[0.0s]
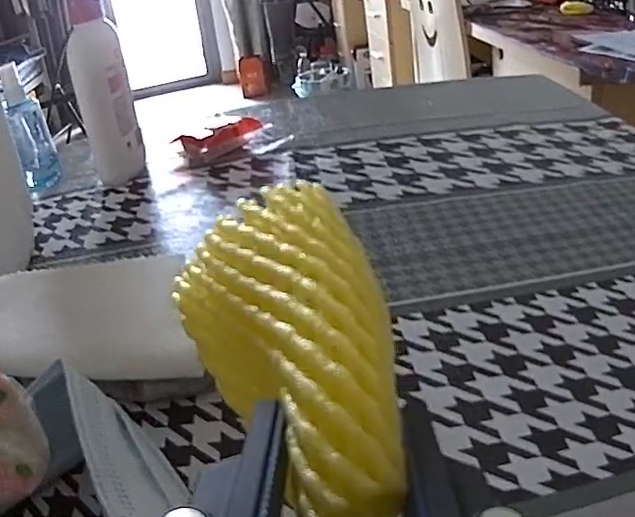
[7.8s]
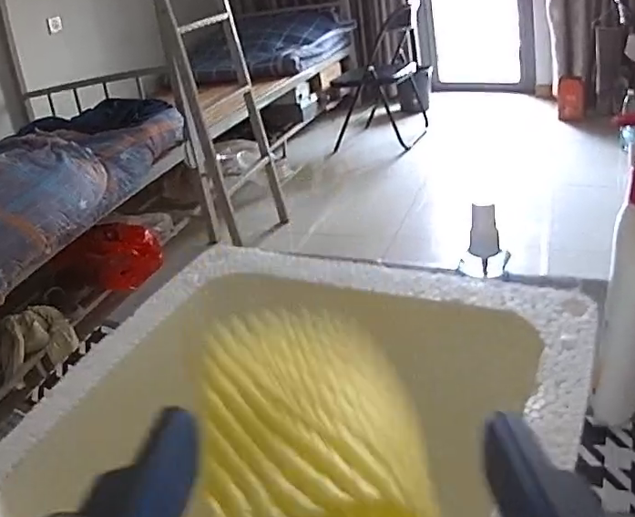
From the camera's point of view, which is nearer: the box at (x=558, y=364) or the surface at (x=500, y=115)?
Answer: The box at (x=558, y=364).
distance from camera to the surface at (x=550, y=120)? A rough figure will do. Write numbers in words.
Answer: Three hundred four centimetres.
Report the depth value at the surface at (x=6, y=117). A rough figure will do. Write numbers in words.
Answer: Two hundred twenty-eight centimetres.
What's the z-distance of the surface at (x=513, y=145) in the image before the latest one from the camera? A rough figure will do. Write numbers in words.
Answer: Forty-four centimetres.
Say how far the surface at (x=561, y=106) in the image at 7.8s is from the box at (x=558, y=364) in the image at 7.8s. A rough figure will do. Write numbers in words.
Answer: Three hundred twenty-seven centimetres.
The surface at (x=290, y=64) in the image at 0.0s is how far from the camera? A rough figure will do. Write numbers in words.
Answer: Three hundred thirty centimetres.
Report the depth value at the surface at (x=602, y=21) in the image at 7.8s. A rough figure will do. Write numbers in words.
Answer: Two hundred seventy centimetres.
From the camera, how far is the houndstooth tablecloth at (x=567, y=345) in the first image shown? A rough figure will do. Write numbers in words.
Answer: Twenty-four centimetres.
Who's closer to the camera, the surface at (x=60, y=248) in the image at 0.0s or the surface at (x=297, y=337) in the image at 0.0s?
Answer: The surface at (x=297, y=337) in the image at 0.0s.
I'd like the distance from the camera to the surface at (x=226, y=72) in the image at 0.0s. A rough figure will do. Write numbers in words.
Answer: Three hundred eighty-three centimetres.
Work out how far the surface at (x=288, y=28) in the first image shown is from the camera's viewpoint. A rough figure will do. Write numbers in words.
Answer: Three hundred nineteen centimetres.
